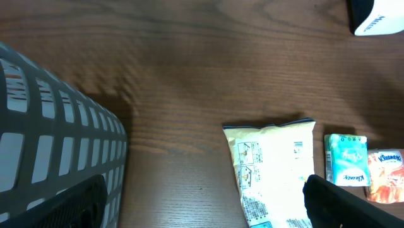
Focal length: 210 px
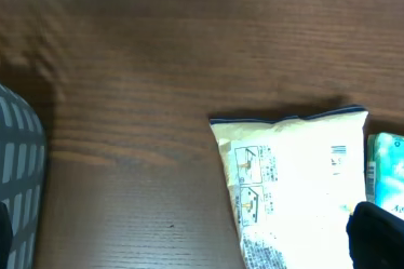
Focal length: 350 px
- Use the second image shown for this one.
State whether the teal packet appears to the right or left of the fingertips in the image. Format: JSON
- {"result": "right"}
